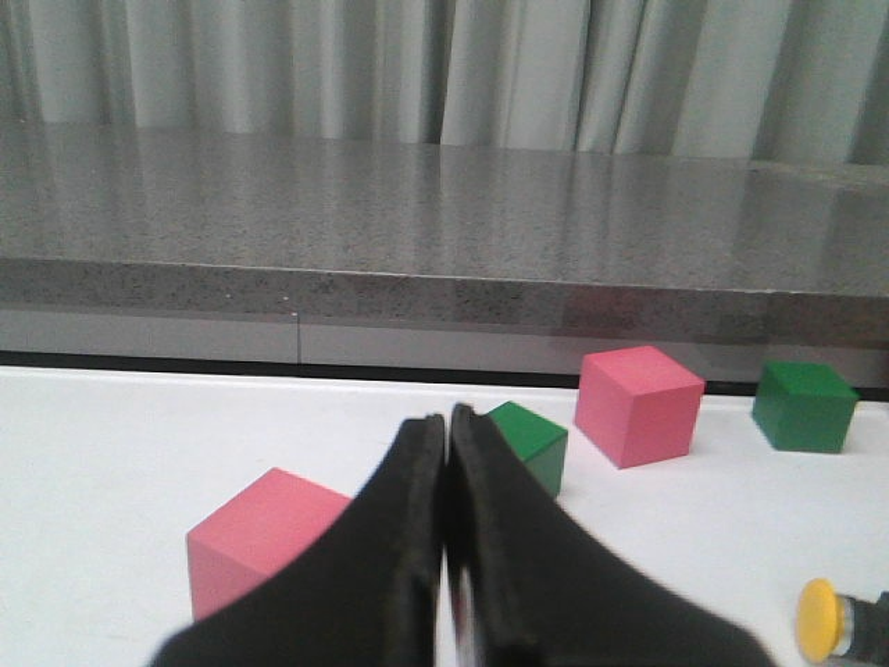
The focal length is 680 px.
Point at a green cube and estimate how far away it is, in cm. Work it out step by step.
Pixel: (803, 406)
Opposite edges: (801, 451), (809, 363)
Apparent span = sqrt((809 - 801)**2 + (451 - 363)**2) = 88 px
Real span ~ 6.7 cm
Depth = focal length * real span / apparent span = 680 * 6.7 / 88 = 51.8 cm
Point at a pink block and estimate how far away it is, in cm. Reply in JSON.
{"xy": [641, 396], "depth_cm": 45.4}
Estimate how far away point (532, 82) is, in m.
1.08
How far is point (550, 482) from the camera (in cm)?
43.1
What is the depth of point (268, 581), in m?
0.07
